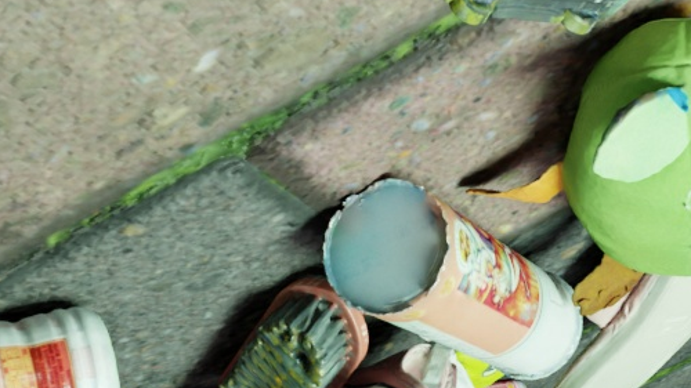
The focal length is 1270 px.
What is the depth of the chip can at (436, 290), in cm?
70.7
